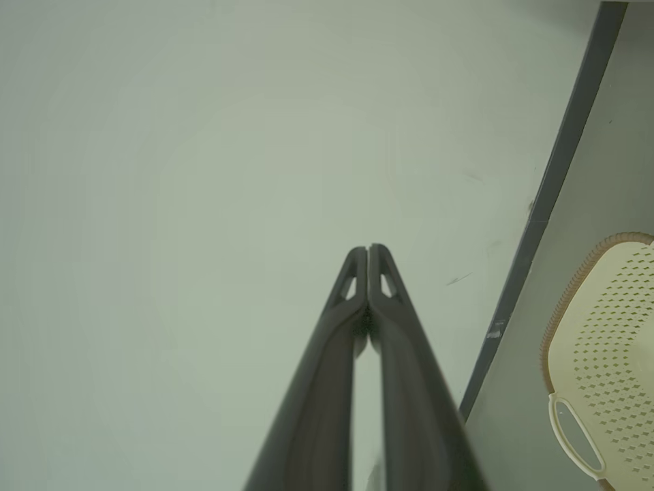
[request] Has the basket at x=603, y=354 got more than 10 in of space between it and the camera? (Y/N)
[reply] Y
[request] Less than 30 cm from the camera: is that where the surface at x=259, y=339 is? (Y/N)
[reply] N
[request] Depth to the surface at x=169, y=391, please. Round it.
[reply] It's about 83 cm away.
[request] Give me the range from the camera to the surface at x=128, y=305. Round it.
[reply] That's 68 cm.
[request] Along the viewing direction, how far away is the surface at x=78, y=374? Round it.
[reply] 73 cm or so.
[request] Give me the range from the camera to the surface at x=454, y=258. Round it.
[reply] Maybe 69 cm.
